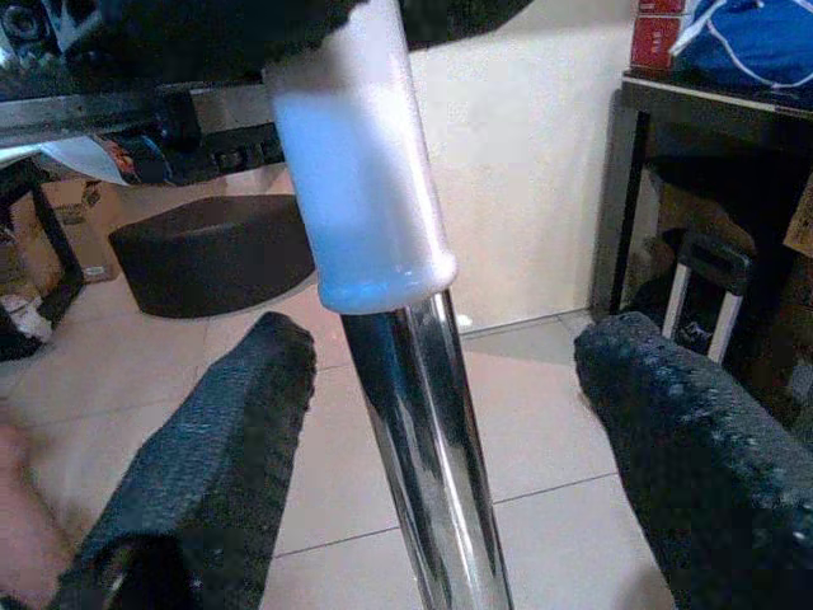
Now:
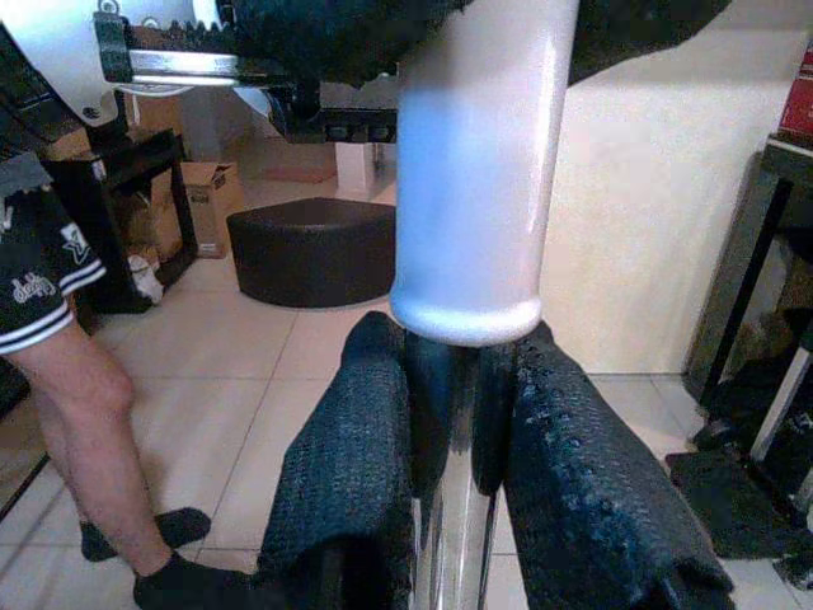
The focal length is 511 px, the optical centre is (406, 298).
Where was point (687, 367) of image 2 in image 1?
[591, 301]
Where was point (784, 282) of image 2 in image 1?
[658, 207]
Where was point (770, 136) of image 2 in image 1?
[624, 74]
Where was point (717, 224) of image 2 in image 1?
[593, 163]
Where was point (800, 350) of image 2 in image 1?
[680, 266]
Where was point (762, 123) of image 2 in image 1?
[616, 63]
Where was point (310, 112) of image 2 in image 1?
moved
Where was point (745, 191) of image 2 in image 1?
[612, 128]
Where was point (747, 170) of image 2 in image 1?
[611, 108]
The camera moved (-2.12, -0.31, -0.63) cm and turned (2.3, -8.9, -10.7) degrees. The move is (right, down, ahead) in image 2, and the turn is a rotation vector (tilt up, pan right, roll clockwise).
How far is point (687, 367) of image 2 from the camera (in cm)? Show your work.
Match in image 1: (591, 301)
Lens distortion: small
Without the rotation = (591, 301) rotated by (-2.3, 8.9, 10.7) degrees = (681, 367)
Disparity in x = 681 − 687 = -6 px, too small to triangulate
Depth ≈ 127.2 cm
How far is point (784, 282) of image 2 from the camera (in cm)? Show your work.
Match in image 1: (658, 207)
Lens distortion: small
Without the rotation = (658, 207) rotated by (-2.3, 8.9, 10.7) degrees = (776, 281)
Disparity in x = 776 − 784 = -8 px, too small to triangulate
Depth ≈ 109.5 cm
